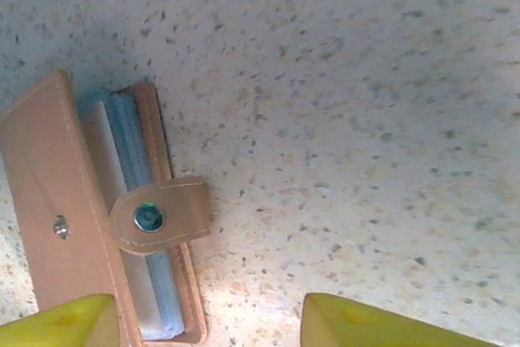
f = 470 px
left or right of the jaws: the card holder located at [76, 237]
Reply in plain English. Looks like left.
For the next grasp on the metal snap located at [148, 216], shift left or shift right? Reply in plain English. Left, as far as I can tell.
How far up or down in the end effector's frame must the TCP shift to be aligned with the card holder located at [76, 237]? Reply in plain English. It's 0.029 meters down.
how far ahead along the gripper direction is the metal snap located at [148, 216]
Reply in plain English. 0.055 meters.
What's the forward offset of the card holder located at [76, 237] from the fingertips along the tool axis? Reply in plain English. I'd say 0.064 meters.
